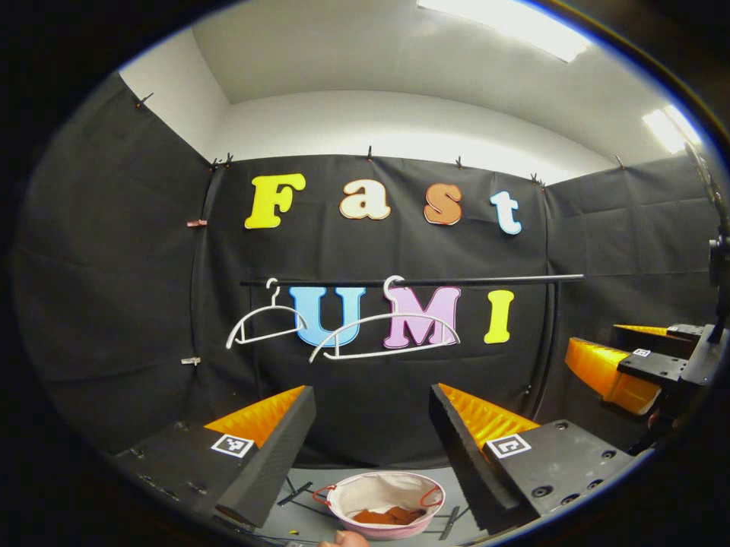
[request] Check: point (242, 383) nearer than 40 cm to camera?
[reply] no
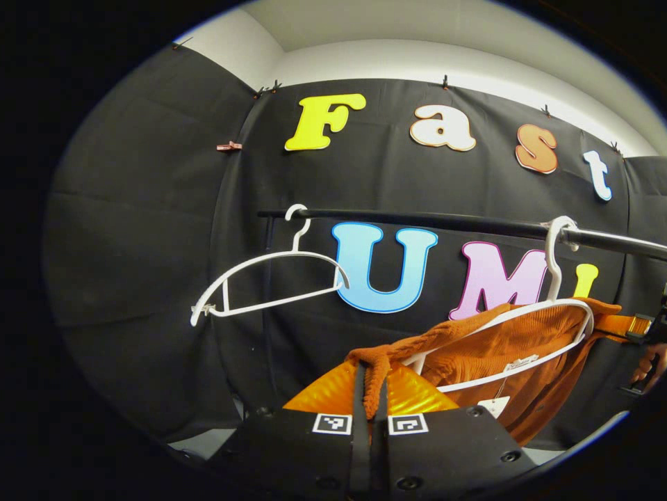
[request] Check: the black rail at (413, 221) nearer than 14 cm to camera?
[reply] no
